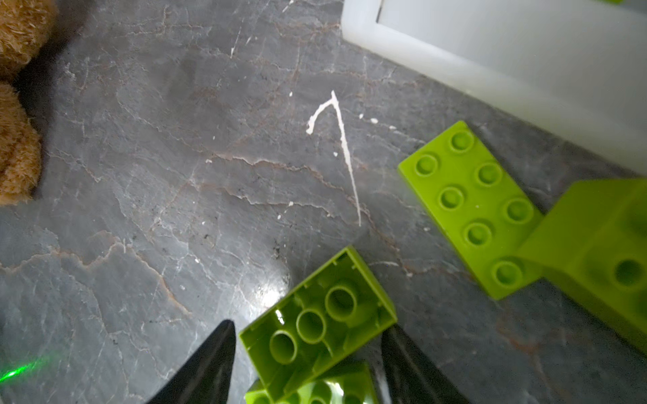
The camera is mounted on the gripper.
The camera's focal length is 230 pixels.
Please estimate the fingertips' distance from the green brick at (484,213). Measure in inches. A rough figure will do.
roughly 3 inches
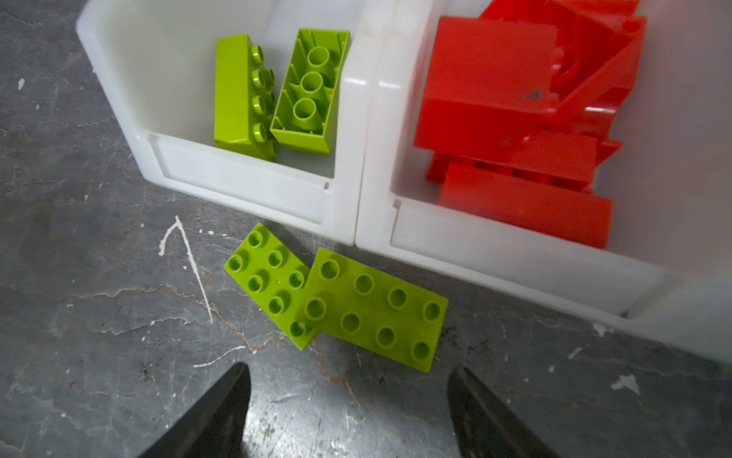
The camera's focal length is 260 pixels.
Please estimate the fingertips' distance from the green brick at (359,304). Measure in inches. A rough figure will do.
roughly 1 inch
